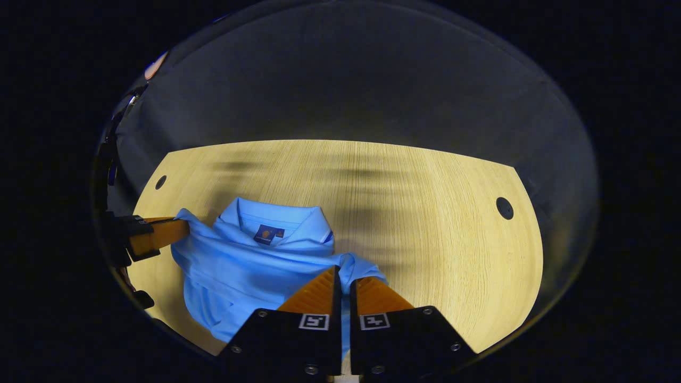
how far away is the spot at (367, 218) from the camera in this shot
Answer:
23.9 cm.
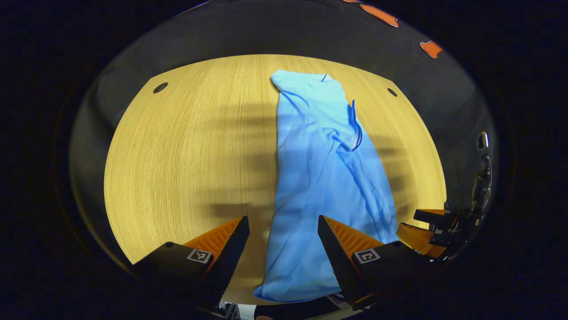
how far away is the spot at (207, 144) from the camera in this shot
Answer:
23.2 cm.
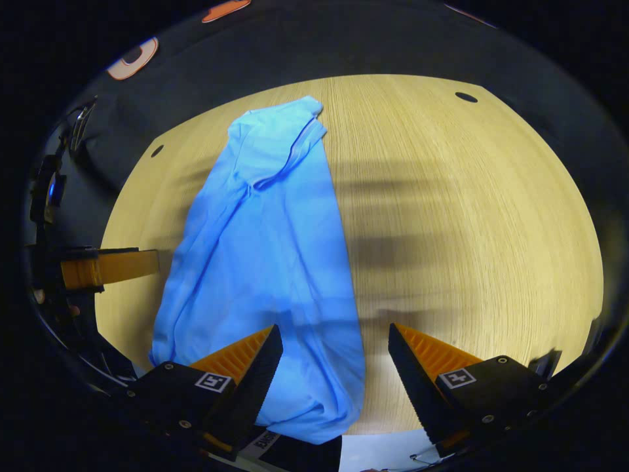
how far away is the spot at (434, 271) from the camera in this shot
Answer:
17.0 cm.
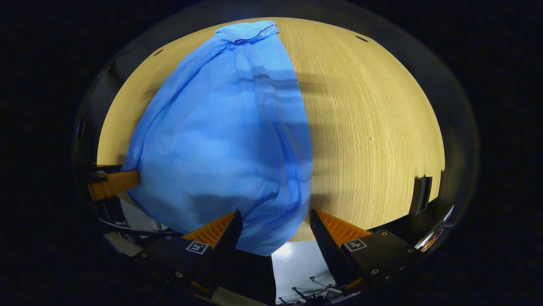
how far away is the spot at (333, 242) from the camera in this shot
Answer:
7.5 cm.
